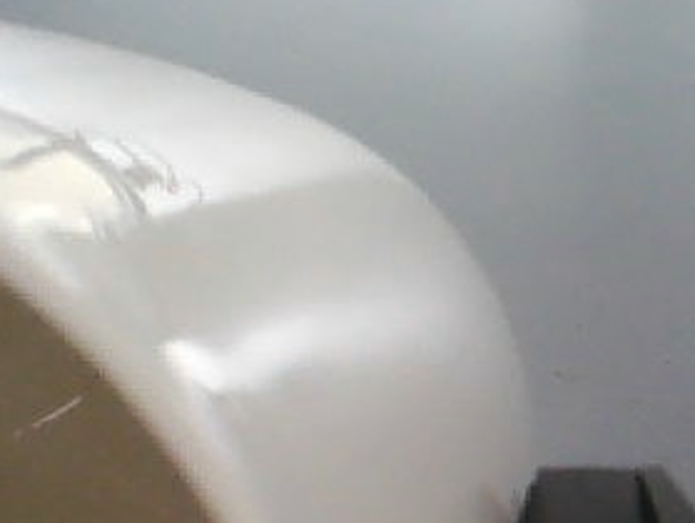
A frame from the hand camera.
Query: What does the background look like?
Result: It is a mostly plain, smooth grey surface.
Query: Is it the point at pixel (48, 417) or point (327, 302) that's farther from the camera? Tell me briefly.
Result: The point at pixel (48, 417), by depth.
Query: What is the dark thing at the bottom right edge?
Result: It looks like the tip of the robot's own gripper.
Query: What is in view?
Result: A glossy white curved object, a brown area beside it, a grey background and a dark gripper tip are in view.
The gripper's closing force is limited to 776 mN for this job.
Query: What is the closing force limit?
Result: The closing force limit is 776 mN.
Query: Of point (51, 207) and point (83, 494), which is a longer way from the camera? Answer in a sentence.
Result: Point (83, 494) is further away.
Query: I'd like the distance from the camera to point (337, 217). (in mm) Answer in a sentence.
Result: I'd say 112 mm.
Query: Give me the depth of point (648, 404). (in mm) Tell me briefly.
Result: Approximately 1367 mm.
